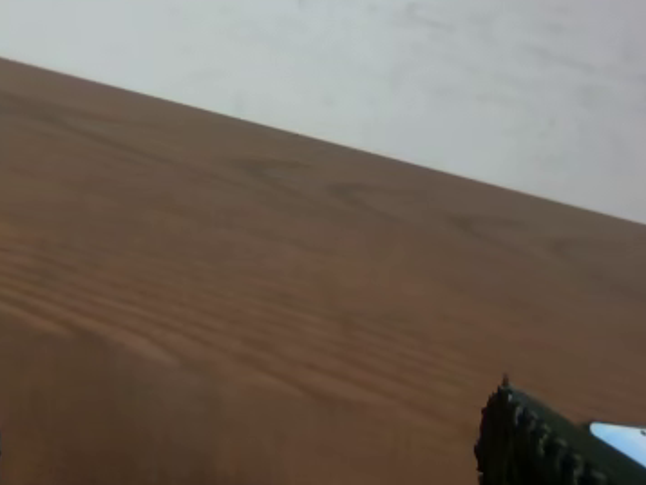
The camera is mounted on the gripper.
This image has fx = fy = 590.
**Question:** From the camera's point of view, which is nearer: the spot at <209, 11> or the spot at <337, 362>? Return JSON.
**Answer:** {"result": "spot at <337, 362>"}

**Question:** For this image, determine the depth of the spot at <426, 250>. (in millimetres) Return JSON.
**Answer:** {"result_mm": 494}

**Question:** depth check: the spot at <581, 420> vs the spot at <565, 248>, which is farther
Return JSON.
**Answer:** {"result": "spot at <565, 248>"}

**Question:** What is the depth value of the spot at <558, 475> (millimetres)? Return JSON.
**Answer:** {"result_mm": 84}

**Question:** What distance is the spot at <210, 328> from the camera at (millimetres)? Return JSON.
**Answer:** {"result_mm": 345}

